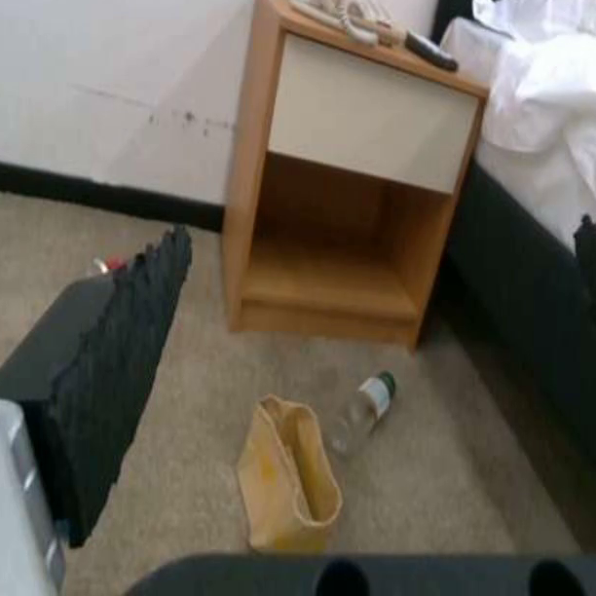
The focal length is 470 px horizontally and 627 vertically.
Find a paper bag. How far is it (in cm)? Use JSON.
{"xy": [288, 475], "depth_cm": 64.2}
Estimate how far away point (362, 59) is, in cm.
77.0
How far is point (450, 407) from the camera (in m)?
0.95
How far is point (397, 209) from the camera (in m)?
1.14
